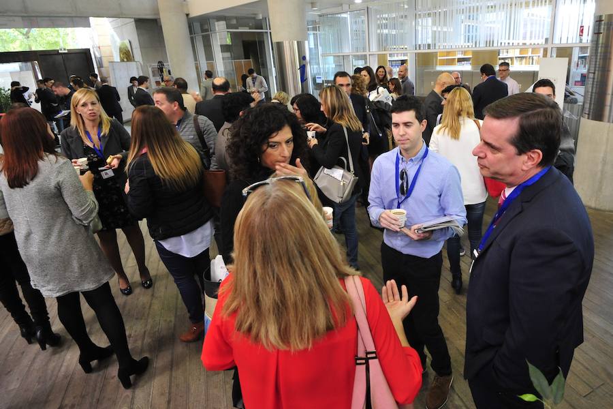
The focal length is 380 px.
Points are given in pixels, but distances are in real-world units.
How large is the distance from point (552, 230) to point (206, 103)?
4.33 m

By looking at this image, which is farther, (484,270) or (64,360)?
(64,360)

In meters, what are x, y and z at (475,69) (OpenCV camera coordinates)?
(3.51, -2.81, 7.87)

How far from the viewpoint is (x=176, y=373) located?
2.65 metres

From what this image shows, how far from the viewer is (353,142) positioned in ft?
10.6

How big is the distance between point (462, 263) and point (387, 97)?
9.78 feet

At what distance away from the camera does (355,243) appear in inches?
136

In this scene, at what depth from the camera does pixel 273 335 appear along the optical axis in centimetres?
95

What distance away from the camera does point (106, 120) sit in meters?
3.31

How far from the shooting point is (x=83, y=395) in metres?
2.54

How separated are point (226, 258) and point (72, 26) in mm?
15201

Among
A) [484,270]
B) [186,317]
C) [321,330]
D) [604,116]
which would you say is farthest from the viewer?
[604,116]

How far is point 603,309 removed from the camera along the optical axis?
2889 millimetres

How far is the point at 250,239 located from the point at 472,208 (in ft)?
8.68

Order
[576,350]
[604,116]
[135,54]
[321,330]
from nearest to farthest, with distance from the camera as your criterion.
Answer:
[321,330] → [576,350] → [604,116] → [135,54]

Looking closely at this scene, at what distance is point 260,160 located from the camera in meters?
1.90

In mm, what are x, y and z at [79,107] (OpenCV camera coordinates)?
(-1876, -801, 3123)

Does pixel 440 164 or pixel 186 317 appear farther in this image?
pixel 186 317

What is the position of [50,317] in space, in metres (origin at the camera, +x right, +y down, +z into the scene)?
(-2.33, 1.03, 3.45)

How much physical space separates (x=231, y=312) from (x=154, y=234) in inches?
64.9

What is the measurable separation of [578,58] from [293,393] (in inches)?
294

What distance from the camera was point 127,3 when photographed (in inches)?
434

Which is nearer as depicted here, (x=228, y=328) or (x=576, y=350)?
(x=228, y=328)
